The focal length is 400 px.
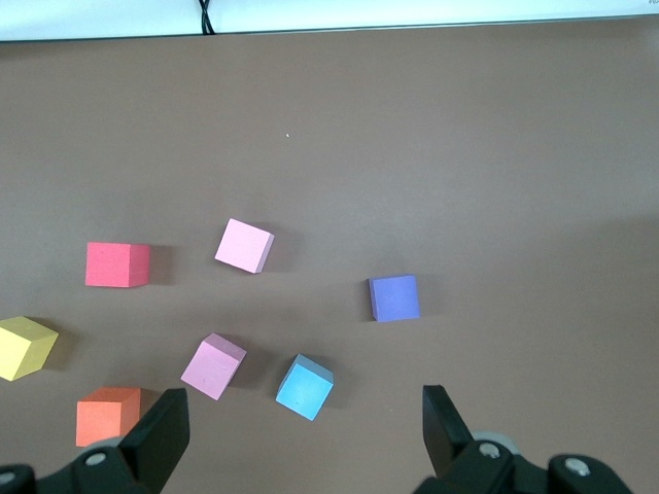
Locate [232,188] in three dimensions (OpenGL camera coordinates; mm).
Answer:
(-154, 92, -613)

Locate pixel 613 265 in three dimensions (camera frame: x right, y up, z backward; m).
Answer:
(0.444, -0.026, -0.624)

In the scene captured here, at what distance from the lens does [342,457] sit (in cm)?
60.9

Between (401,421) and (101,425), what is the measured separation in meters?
0.430

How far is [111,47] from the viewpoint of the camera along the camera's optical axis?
0.613 meters

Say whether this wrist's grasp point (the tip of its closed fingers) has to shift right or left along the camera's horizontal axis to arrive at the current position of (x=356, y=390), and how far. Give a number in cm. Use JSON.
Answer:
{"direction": "right", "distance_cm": 4.9}

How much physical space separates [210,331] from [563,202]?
587 millimetres

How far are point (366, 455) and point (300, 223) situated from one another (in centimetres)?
37.1

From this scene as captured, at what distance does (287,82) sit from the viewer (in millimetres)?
618

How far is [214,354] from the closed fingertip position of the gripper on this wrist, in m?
0.423

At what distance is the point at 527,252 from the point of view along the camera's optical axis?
24.46 inches

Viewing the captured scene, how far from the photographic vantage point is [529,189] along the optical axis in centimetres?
62.3

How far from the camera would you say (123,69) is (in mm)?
613

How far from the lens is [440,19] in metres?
0.622

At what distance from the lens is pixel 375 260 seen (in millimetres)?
616

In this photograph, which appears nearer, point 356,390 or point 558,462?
point 558,462

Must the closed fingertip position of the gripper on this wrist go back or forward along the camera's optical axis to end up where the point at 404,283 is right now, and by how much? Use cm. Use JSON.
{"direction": "forward", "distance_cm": 39.3}

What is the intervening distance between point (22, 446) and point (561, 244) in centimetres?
88.6

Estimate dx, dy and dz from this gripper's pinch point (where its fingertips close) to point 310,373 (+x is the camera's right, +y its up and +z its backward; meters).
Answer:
(-0.019, -0.113, -0.390)

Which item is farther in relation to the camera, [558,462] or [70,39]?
[70,39]

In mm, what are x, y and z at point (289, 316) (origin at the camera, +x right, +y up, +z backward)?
(-65, -104, -612)

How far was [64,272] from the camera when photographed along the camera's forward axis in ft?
1.986

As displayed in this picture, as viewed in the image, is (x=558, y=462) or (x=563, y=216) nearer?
(x=558, y=462)

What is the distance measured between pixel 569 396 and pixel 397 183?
429mm

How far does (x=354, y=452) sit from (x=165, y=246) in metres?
0.430
